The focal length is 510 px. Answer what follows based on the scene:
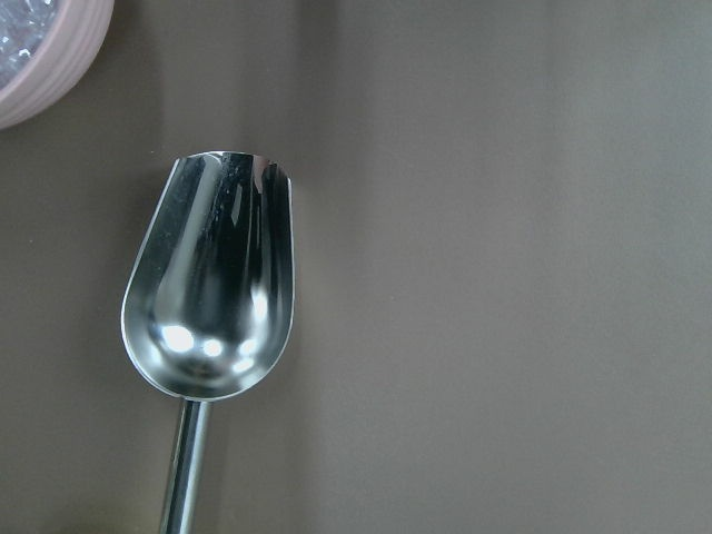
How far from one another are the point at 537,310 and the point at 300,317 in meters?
0.151

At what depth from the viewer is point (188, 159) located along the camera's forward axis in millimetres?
304

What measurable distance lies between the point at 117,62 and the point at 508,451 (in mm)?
349

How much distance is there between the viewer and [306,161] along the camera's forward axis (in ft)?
1.051

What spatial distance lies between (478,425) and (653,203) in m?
0.177

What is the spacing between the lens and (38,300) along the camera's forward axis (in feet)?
1.098

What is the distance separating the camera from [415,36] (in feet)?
1.018

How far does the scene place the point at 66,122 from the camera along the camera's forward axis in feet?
1.057

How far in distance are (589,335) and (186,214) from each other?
25.9cm

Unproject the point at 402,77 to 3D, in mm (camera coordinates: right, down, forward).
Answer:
(27, -114, 313)

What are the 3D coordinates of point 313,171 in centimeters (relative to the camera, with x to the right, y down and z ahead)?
(-2.8, -5.8, 32.1)

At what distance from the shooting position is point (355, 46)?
0.312 m

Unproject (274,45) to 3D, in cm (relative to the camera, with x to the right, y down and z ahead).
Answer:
(-5.1, -13.4, 31.3)

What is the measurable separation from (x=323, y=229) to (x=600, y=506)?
10.10 inches

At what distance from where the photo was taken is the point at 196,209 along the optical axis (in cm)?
30.2

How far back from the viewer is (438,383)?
1.089 feet

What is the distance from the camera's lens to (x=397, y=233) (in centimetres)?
32.3

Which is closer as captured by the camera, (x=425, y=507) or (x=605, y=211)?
(x=605, y=211)

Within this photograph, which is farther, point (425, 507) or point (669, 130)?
point (425, 507)

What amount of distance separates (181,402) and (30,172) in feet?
0.580
